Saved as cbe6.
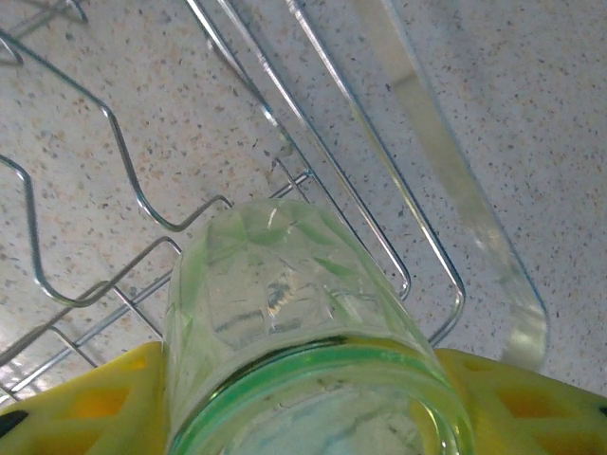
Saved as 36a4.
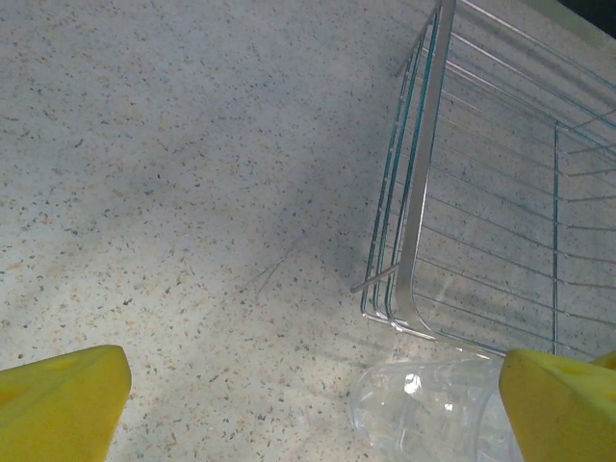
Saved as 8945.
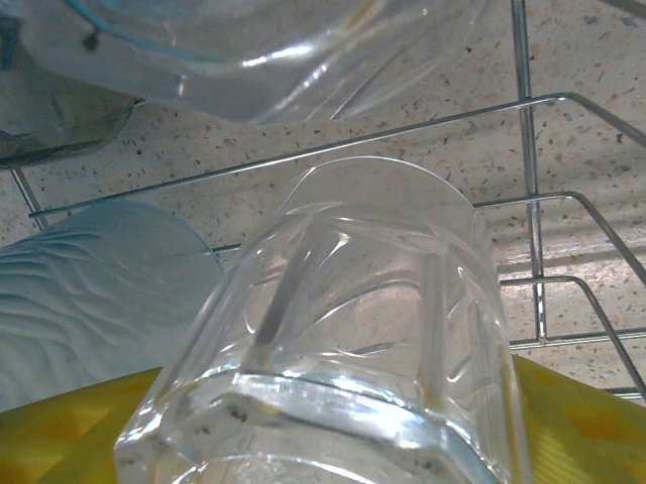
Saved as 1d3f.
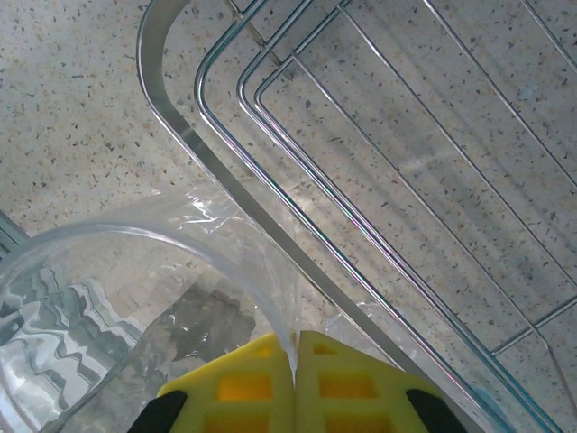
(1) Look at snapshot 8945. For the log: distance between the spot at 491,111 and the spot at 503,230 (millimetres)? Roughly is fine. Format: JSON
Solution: {"estimate_mm": 48}
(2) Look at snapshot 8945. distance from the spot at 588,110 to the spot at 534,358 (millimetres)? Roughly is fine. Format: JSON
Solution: {"estimate_mm": 109}
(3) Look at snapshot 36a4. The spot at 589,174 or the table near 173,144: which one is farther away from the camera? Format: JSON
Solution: {"estimate": "spot at 589,174"}
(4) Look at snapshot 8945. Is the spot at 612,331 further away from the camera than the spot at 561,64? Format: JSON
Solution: {"estimate": true}
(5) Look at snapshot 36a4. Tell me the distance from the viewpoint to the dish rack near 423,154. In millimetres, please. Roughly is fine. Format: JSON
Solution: {"estimate_mm": 230}
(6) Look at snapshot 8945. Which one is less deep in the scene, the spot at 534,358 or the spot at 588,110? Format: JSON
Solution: {"estimate": "spot at 588,110"}
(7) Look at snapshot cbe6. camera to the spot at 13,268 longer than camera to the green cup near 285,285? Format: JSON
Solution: {"estimate": true}
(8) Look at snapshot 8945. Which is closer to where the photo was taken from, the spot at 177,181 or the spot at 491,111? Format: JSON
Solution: {"estimate": "spot at 491,111"}
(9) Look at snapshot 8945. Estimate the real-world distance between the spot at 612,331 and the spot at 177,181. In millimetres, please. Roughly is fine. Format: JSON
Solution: {"estimate_mm": 202}
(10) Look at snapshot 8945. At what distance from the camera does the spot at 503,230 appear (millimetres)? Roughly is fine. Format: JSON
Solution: {"estimate_mm": 160}
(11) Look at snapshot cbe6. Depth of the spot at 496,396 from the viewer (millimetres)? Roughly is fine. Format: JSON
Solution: {"estimate_mm": 67}
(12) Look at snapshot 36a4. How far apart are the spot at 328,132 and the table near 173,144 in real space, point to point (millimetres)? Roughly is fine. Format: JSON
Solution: {"estimate_mm": 136}
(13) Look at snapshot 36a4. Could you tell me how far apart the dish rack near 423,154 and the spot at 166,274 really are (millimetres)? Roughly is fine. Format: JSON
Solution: {"estimate_mm": 190}
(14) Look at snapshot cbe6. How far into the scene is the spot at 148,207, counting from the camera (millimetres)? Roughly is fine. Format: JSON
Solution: {"estimate_mm": 183}
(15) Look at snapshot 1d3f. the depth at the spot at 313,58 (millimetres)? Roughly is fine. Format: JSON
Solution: {"estimate_mm": 193}
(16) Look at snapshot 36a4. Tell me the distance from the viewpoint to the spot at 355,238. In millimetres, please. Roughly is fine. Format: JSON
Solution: {"estimate_mm": 323}
